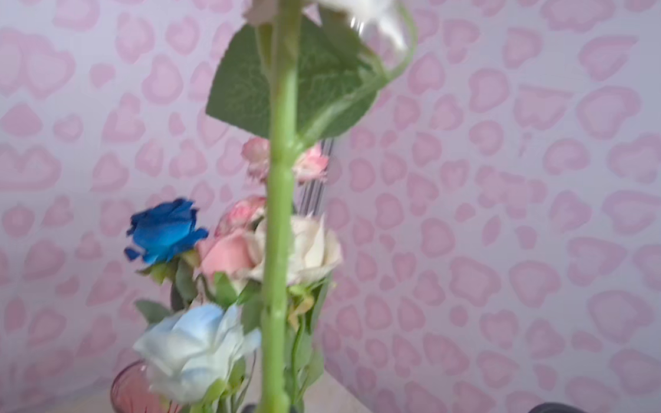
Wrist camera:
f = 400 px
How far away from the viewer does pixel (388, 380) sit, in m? Roughly 0.882 m.
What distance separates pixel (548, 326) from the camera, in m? Its depth is about 0.711 m.
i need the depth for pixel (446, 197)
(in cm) 79.6 cm, roughly.
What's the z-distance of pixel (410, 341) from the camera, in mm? That's 850 mm.
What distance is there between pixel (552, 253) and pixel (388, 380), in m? roughly 0.403 m
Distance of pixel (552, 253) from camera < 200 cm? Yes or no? Yes
